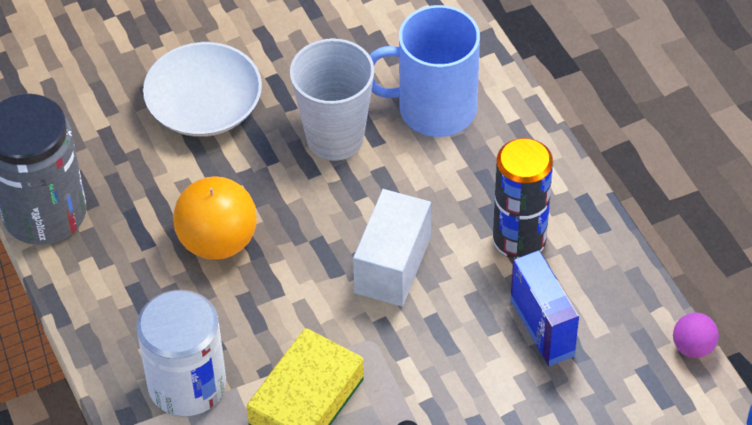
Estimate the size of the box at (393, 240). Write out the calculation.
Actual size ≈ 10.5 cm
Edge pixels: (371, 297), (412, 197)
Apparent size = √((412 − 371)² + (297 − 197)²) = 108 px
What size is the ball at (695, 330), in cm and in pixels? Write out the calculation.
Actual size ≈ 4.2 cm
Edge pixels: (695, 312), (695, 357)
Apparent size = 357 − 312 = 45 px
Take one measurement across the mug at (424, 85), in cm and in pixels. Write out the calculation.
Actual size ≈ 13.1 cm
Edge pixels: (424, 7), (424, 134)
Apparent size = 134 − 7 = 127 px
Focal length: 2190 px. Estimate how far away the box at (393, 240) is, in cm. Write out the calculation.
Depth = focal length × actual size ÷ apparent size = 2190 × 10.5 ÷ 108 = 212.9 cm
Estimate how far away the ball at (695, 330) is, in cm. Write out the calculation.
Depth = focal length × actual size ÷ apparent size = 2190 × 4.2 ÷ 45 = 204.4 cm
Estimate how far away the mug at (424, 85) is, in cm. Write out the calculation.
Depth = focal length × actual size ÷ apparent size = 2190 × 13.1 ÷ 127 = 225.9 cm
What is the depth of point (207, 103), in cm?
226.2
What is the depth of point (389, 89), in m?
2.235
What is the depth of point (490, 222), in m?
2.172
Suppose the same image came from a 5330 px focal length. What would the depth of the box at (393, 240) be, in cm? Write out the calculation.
Depth = focal length × actual size ÷ apparent size = 5330 × 10.5 ÷ 108 = 518.2 cm
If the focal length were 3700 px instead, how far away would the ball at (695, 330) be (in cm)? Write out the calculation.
Depth = focal length × actual size ÷ apparent size = 3700 × 4.2 ÷ 45 = 345.3 cm
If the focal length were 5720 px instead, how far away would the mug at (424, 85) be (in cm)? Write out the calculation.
Depth = focal length × actual size ÷ apparent size = 5720 × 13.1 ÷ 127 = 590.0 cm
